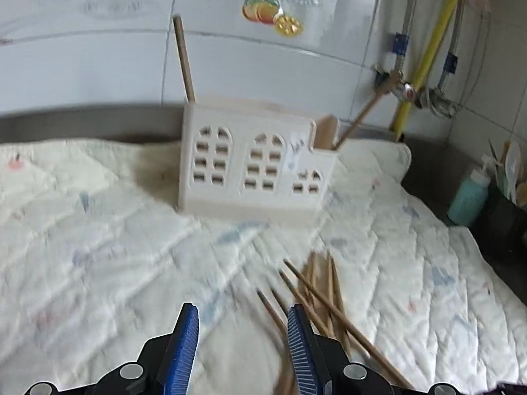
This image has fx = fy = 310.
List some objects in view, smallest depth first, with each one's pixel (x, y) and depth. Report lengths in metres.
white plastic basket: [240, 159], 0.346 m
white panel: [305, 81], 0.453 m
white panel: [471, 133], 0.548 m

